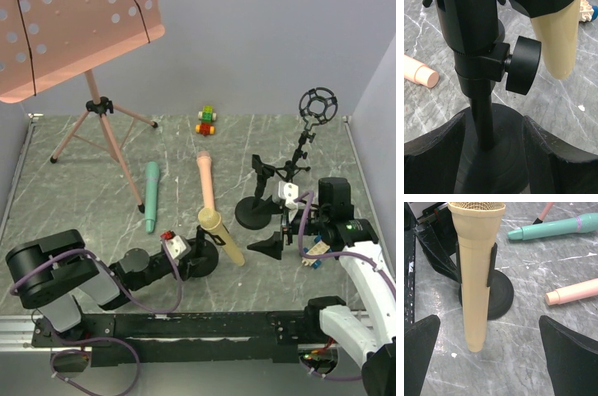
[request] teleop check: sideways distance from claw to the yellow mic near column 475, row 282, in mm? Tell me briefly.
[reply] Roughly 15 mm left for the yellow mic near column 475, row 282.
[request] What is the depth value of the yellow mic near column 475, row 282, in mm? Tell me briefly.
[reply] About 185 mm.
